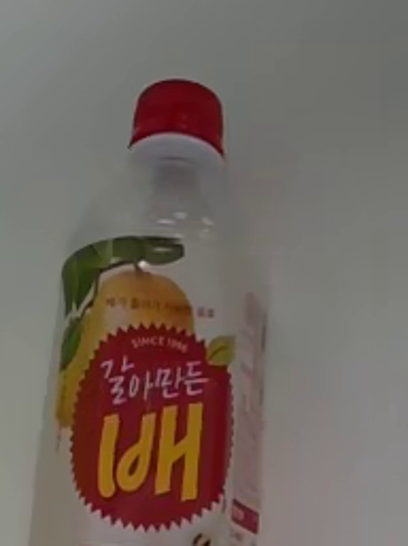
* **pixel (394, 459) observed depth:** 24.9 centimetres
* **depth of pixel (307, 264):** 29.1 centimetres
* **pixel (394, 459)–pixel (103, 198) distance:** 12.2 centimetres
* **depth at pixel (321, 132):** 31.0 centimetres
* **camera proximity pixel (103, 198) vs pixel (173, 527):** pixel (173, 527)
